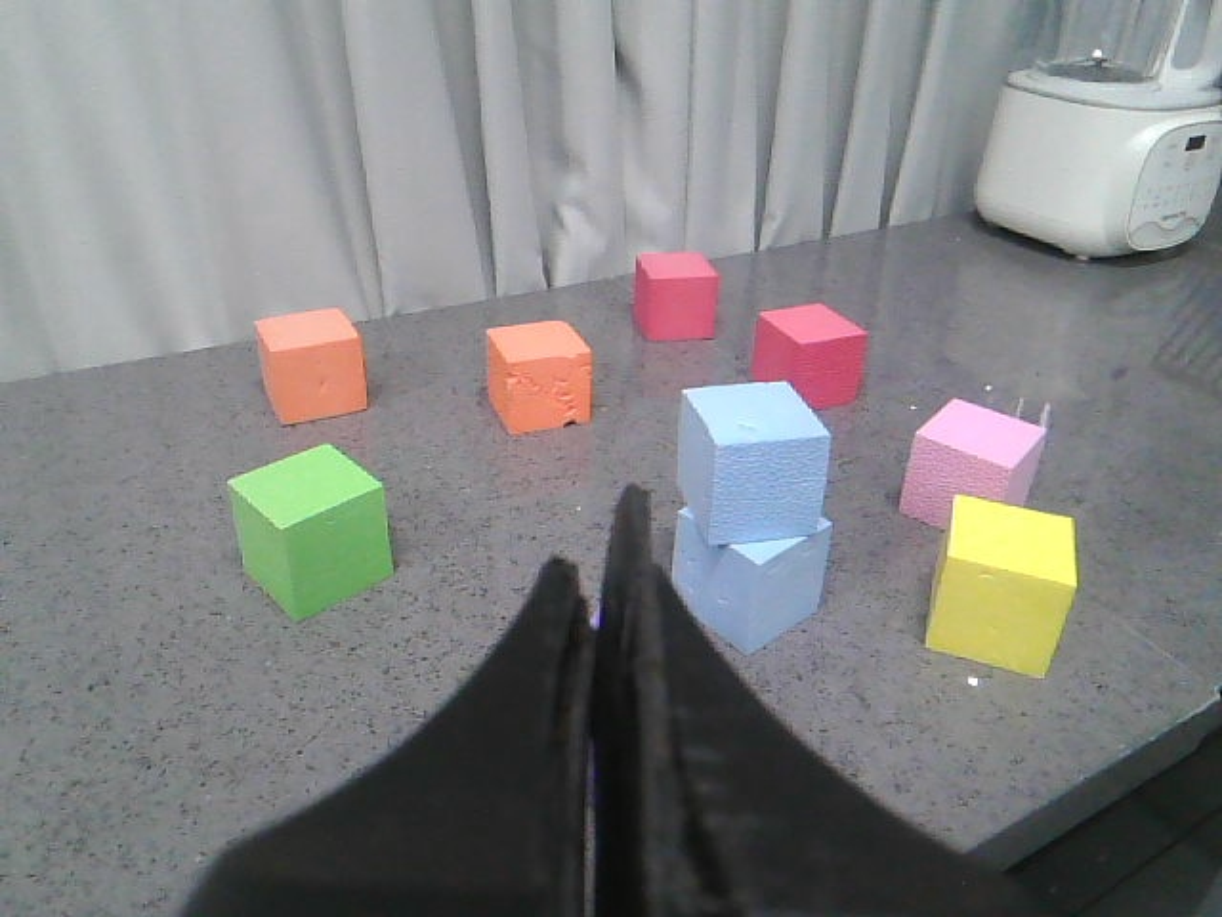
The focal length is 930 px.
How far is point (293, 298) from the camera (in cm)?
80.7
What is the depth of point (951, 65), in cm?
105.5
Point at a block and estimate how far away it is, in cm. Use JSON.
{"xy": [312, 507], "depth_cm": 48.9}
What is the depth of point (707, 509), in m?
0.467
